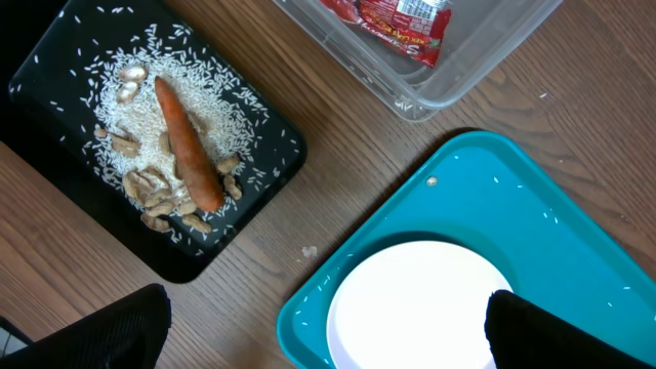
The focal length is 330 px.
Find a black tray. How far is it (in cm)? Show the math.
Pixel: (178, 260)
Endpoints: (58, 188), (200, 38)
Apparent size = √((200 - 58)² + (188 - 38)²) = 207 px
Actual size ≈ 19.2 cm
Depth = focal length × actual size / apparent size = 330 × 19.2 / 207 = 30.6 cm
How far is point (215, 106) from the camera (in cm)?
30.9
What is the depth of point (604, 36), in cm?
29.0
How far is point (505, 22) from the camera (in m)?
0.288
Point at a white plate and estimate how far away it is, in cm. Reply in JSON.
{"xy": [408, 306], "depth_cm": 33.3}
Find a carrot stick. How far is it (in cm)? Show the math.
Pixel: (195, 165)
Endpoints: (155, 81), (214, 209)
Apparent size = √((214 - 155)² + (209 - 81)²) = 141 px
Actual size ≈ 13.1 cm
Depth = focal length × actual size / apparent size = 330 × 13.1 / 141 = 30.7 cm
